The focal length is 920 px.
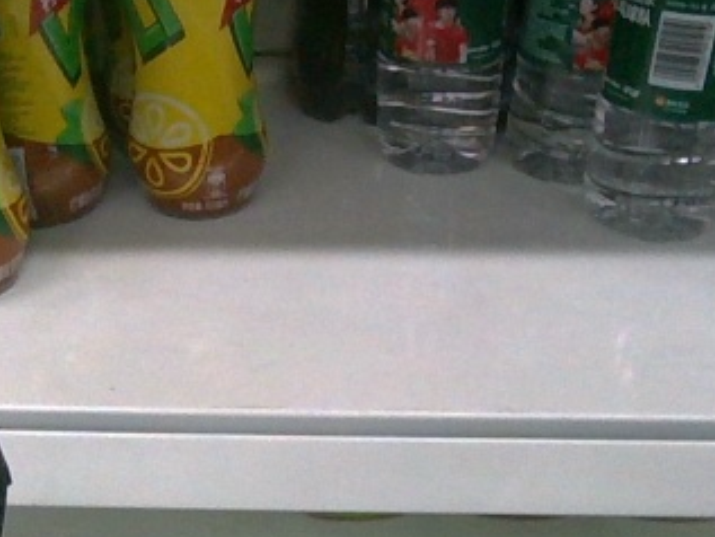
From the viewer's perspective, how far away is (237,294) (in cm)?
38.8

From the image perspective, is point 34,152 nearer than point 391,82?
Yes

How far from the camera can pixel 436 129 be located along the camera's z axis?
48.4 centimetres

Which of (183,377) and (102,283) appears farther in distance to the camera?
(102,283)

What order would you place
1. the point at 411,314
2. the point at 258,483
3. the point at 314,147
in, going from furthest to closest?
the point at 314,147 > the point at 411,314 > the point at 258,483

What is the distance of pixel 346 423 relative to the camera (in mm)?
327

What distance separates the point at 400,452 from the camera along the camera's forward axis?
322mm

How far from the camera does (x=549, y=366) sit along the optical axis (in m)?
0.356

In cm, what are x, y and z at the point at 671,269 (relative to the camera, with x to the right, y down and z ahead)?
(14.0, 0.1, 41.9)

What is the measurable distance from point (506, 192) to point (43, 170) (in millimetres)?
232

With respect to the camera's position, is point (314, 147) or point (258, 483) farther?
point (314, 147)

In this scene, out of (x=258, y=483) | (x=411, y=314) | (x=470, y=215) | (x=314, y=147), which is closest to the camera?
(x=258, y=483)

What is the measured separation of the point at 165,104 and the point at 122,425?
0.157 meters

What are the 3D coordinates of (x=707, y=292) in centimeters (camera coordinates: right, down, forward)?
(15.0, 1.0, 40.5)

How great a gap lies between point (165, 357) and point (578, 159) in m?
0.247

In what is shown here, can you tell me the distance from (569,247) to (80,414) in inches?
9.36

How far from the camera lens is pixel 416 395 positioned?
0.337m

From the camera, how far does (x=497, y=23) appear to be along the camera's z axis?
0.459 m

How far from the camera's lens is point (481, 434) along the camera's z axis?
13.11 inches

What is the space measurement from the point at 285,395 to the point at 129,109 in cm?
17.9

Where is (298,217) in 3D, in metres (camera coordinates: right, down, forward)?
(-0.030, -0.025, 0.450)

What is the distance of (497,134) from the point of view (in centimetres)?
53.5

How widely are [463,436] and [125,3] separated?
23.3 centimetres
